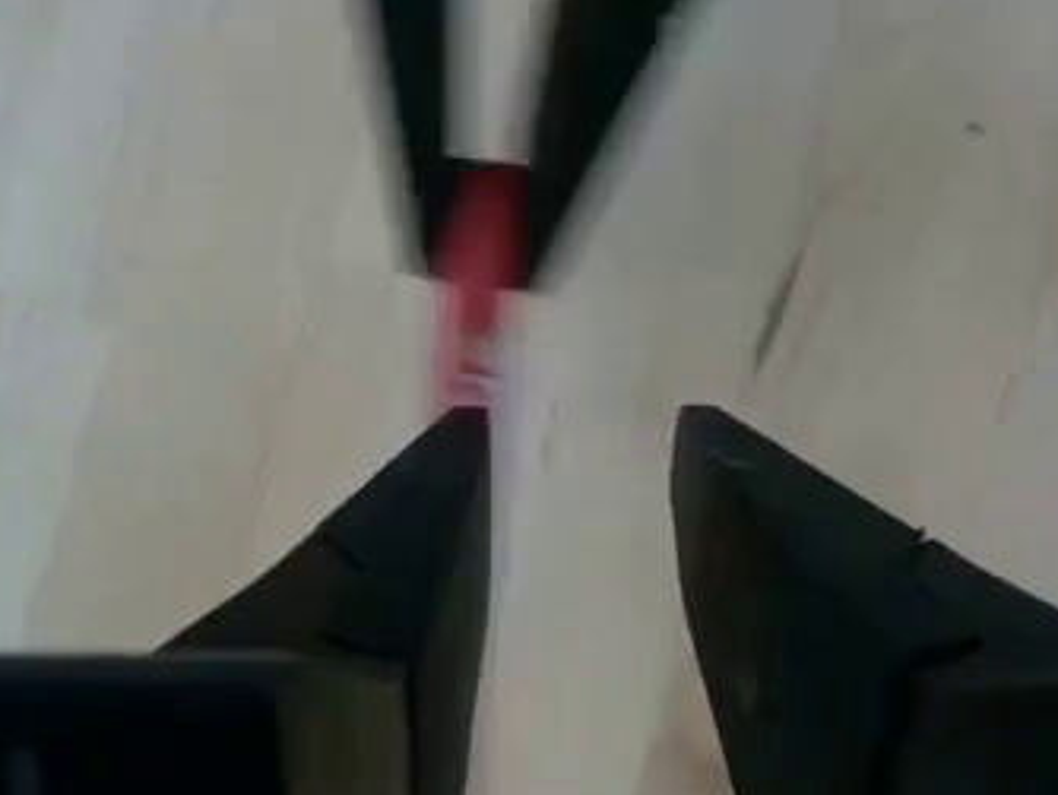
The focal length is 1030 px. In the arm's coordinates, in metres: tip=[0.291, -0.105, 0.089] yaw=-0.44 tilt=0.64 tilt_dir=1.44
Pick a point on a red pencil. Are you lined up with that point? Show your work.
Red pencil: at (479, 235)
Spot straight below the gripper: (653, 514)
Gap right in the image ~ -0.012 m
Gap up in the image ~ 0.028 m
Image right, in the arm's axes = (cos(yaw), sin(yaw)) = (cos(-0.44), sin(-0.44)) = (0.905, -0.426)
Image up, in the arm's axes = (-sin(yaw), cos(yaw)) = (0.426, 0.905)
Move = gap right * image right + gap up * image up = -0.012 * (0.905, -0.426) + 0.028 * (0.426, 0.905) = (0.001, 0.030) m
Target = tip + move = (0.291, -0.105) + (0.001, 0.030) = (0.292, -0.075) m
Distance to move = sqrt(0.001**2 + 0.030**2) = 0.030 m
Lined up (within 0.02 m)? 0.030 >= 0.02, so no
